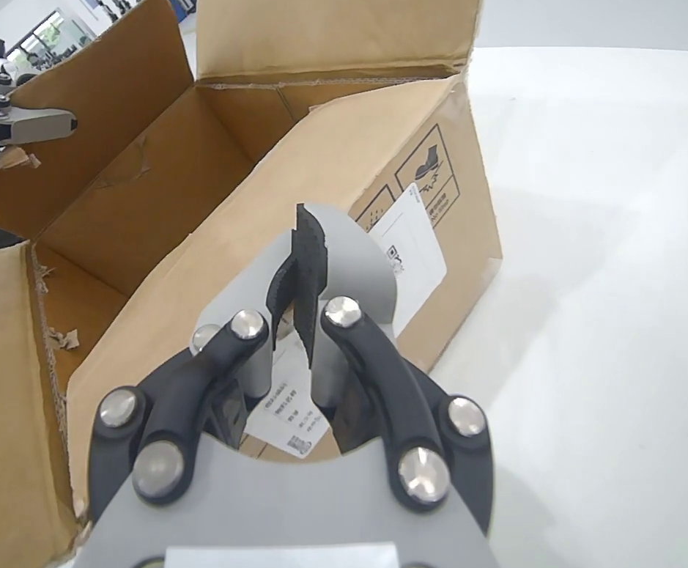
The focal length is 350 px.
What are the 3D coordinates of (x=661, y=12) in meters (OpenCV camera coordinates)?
(1.062, -0.879, 1.056)

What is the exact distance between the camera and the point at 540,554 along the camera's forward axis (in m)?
0.195

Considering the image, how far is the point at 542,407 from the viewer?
226 mm

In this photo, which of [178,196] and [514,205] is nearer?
[514,205]

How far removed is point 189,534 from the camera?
0.178ft

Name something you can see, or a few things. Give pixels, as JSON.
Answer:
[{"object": "paper labels", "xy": [410, 242]}]

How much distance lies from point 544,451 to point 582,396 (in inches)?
1.51

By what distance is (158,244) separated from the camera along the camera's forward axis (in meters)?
0.352

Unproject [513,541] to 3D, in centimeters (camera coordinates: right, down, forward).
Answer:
(8.8, 13.4, 20.3)

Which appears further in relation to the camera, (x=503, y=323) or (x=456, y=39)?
(x=503, y=323)

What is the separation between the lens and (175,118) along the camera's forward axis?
312 mm

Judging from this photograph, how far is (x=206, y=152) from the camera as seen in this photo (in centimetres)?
34.6

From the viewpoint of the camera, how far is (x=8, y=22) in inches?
173.16

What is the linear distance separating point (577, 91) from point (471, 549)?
388 mm

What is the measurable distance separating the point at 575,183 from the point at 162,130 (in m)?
0.367

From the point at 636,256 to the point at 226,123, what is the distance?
36.2 centimetres

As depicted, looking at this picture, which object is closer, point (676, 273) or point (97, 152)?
point (676, 273)

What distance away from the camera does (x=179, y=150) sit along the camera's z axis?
32.7 centimetres
